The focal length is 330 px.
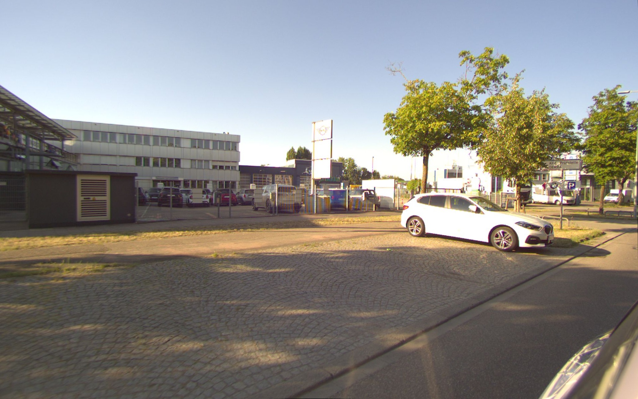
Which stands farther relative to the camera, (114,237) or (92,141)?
(92,141)

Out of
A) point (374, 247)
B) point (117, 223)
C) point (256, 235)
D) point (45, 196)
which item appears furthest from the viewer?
point (117, 223)

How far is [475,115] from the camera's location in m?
17.3

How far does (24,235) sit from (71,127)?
54242 millimetres

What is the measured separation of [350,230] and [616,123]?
2552 centimetres

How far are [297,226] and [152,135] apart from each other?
178 ft

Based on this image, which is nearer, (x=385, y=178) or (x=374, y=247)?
(x=374, y=247)

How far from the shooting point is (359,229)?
11.6 m

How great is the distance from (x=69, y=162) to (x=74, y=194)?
4124 centimetres

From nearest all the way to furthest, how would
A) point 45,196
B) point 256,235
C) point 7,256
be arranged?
point 7,256
point 256,235
point 45,196

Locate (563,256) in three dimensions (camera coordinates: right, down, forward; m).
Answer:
(6.09, 1.43, 8.07)

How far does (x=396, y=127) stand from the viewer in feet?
64.0

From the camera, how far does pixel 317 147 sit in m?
20.2

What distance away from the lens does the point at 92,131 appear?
56.5 meters

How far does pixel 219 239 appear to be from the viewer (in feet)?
29.2

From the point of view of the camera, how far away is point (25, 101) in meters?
28.8

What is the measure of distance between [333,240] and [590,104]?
28.1 m

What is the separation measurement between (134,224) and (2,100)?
27007mm

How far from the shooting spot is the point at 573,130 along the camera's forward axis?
85.6ft

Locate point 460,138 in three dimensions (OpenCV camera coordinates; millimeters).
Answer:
(7578, -2873, 17151)

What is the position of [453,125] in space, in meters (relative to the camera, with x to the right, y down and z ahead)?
(7.63, -3.71, 18.20)

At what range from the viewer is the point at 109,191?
11.8 metres

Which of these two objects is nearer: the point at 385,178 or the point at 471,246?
the point at 471,246
